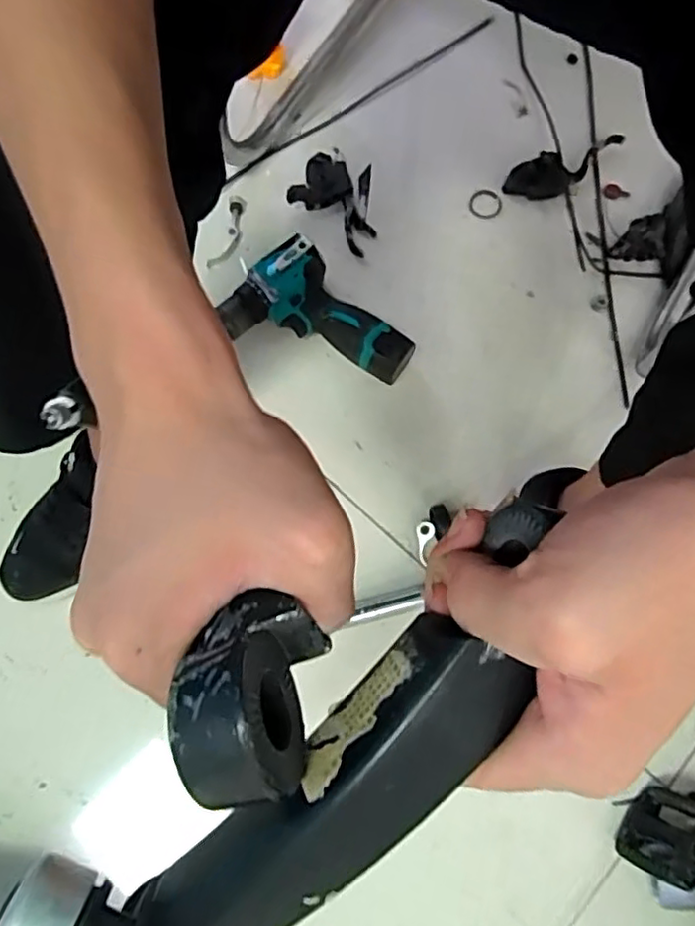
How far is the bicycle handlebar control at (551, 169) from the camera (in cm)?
78.1
